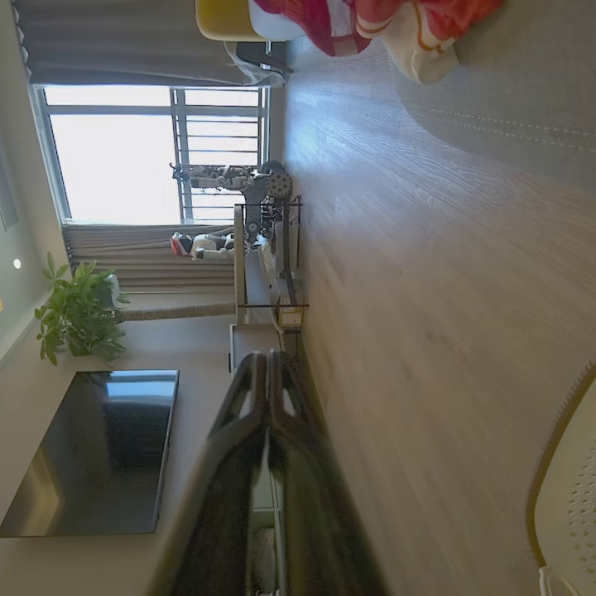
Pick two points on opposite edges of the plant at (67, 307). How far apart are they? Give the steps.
True span: about 66.1 cm
Edge pixels: (36, 309), (114, 304)
Span in the image = sqrt((114 - 36)^2 + (309 - 304)^2) = 78 px
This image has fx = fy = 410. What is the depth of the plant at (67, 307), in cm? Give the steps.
Distance = focal length * true span / span in the image = 410 * 66.1 / 78 = 347.4 cm
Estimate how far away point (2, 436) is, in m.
2.71
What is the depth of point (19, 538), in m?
2.10
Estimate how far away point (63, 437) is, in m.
2.55
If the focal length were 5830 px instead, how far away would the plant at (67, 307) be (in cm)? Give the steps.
Distance = focal length * true span / span in the image = 5830 * 66.1 / 78 = 4940.6 cm
